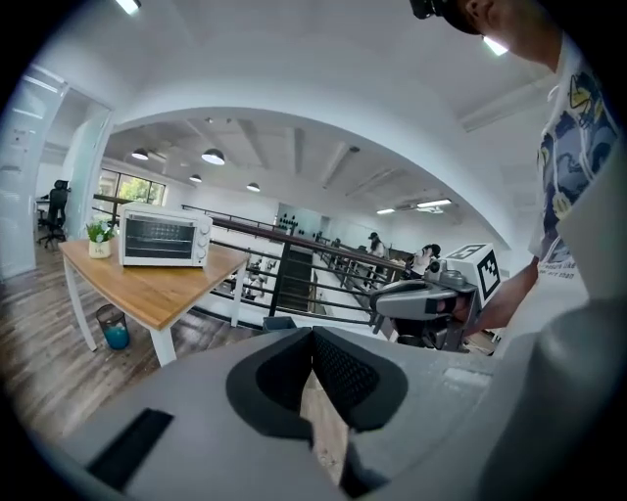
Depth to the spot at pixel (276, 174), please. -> The camera is 5.6 m from the spot at pixel (276, 174).
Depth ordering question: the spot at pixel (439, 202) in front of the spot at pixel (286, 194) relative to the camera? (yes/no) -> yes
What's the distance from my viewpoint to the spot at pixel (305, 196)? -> The camera is 6.0 m from the spot at pixel (305, 196).
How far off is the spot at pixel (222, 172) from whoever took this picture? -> 5.1 m from the camera.
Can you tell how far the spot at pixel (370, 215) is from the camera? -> Its depth is about 6.7 m.
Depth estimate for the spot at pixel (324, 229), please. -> It's 6.9 m away.
